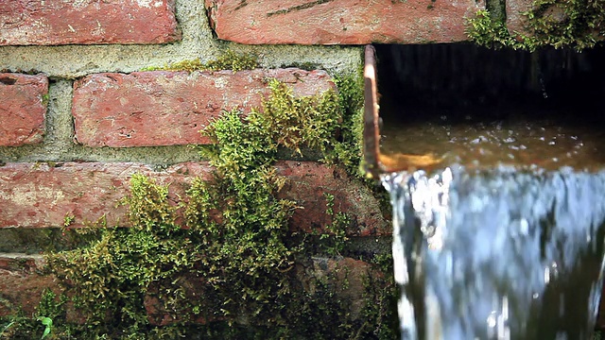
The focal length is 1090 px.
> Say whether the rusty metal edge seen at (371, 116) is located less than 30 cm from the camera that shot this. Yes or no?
no
